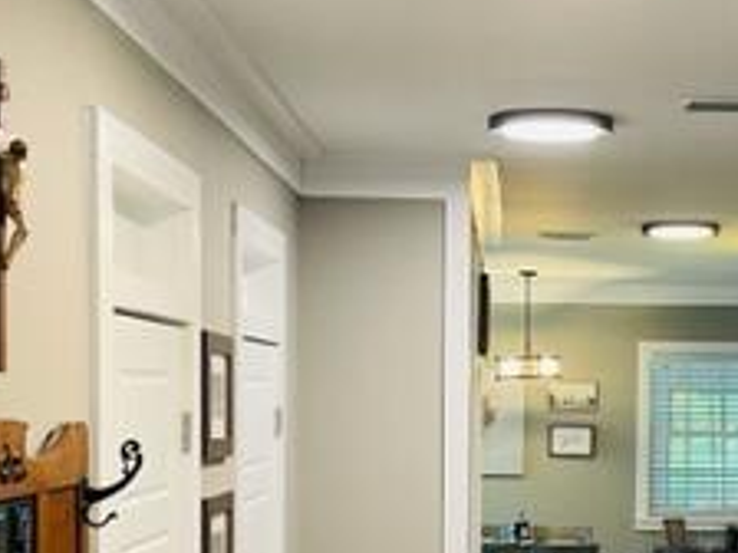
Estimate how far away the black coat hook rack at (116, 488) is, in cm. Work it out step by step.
Edges: (134, 438), (86, 526)
True size ≈ 16.8 cm
Size in pixels = √((134 − 86)² + (526 − 438)²) = 100 px
Focal length ≈ 1370 px
Distance from the camera = focal length × true size ÷ size in pixels = 1370 × 16.8 ÷ 100 = 230.2 cm
